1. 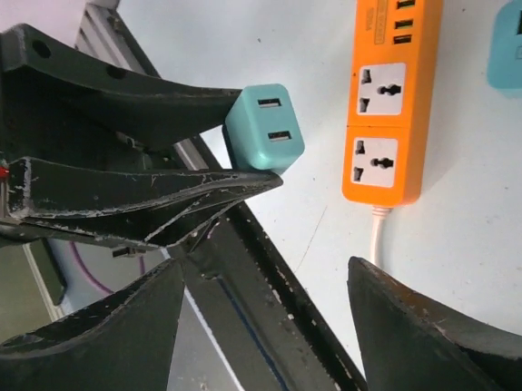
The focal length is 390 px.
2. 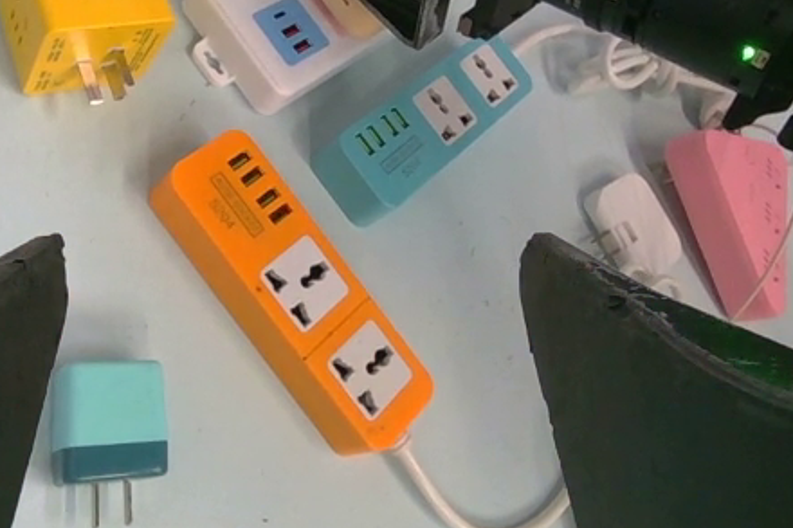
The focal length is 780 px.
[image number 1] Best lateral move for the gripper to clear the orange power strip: left.
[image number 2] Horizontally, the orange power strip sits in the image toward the left.
